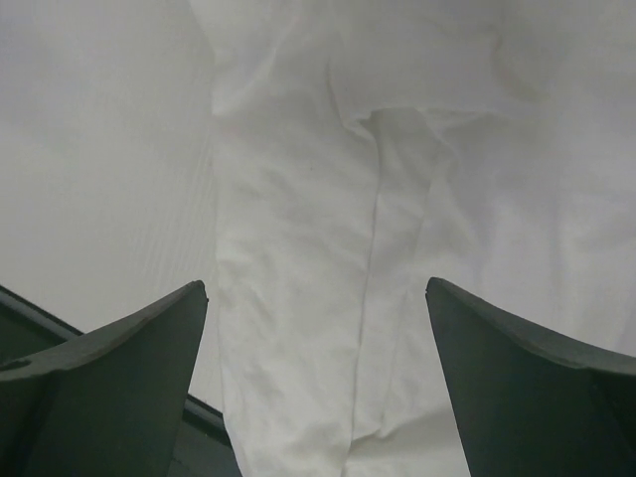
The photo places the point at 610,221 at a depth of 18.0 cm.
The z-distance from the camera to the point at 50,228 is 28.1 cm.
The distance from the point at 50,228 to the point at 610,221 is 34.8 cm.
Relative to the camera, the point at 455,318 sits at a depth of 12.0 cm.
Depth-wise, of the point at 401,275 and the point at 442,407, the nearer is the point at 401,275.
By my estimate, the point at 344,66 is 17.7 cm from the camera.
